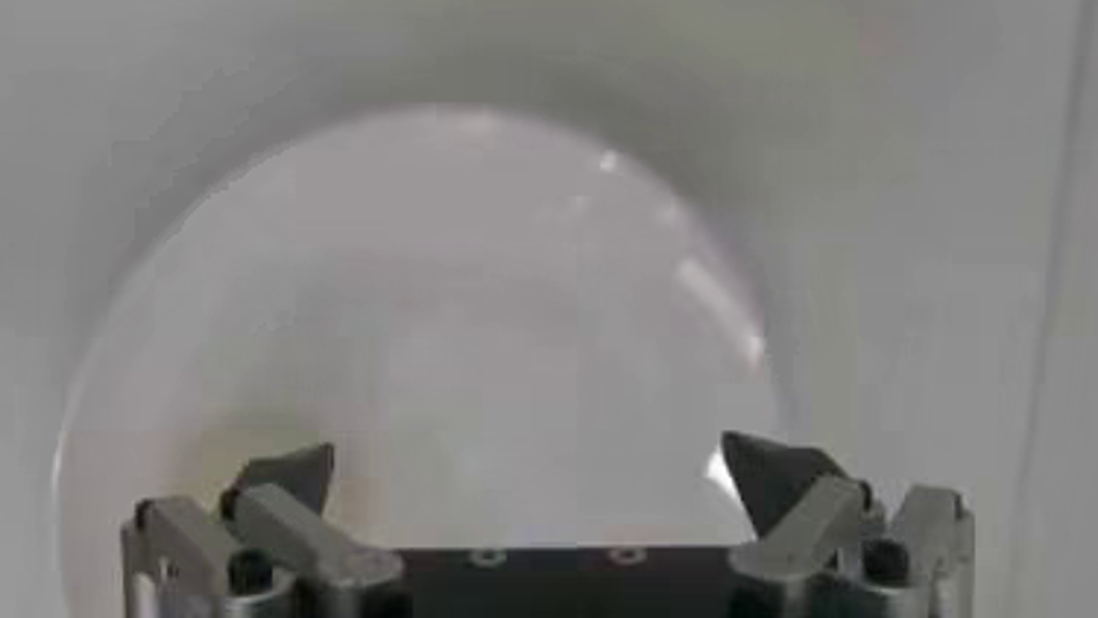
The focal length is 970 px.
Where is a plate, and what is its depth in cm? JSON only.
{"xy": [426, 297], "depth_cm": 41.2}
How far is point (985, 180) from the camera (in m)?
0.500
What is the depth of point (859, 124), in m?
0.477
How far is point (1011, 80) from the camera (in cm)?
50.2
